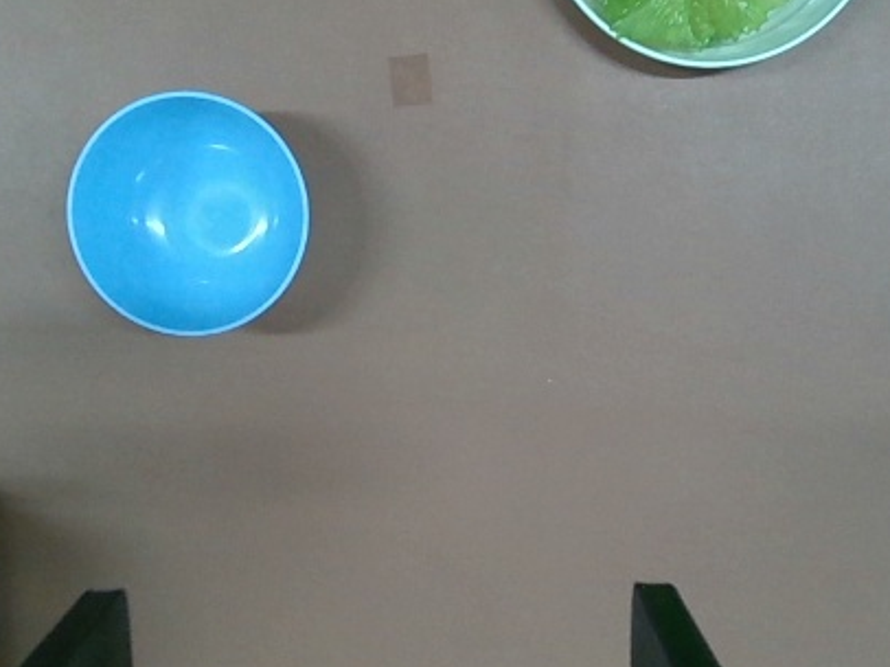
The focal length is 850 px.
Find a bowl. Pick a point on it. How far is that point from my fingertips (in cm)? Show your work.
Where the fingertips would meet: pixel (385, 603), depth ≈ 16.4 cm
Bowl: pixel (185, 200), depth ≈ 51.4 cm
Ahead = object depth - fingertip depth = 51.4 - 16.4 = 35.0 cm
Right of the fingertips ≈ -14.3 cm
Down from the fingertips ≈ -11.1 cm
Distance = sqrt(ahead^2 + right^2 + down^2) = sqrt(35.0^2 + (-14.3)^2 + (-11.1)^2) = 39.4 cm
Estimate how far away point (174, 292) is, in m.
0.503
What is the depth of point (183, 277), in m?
0.511
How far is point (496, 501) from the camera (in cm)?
53.4
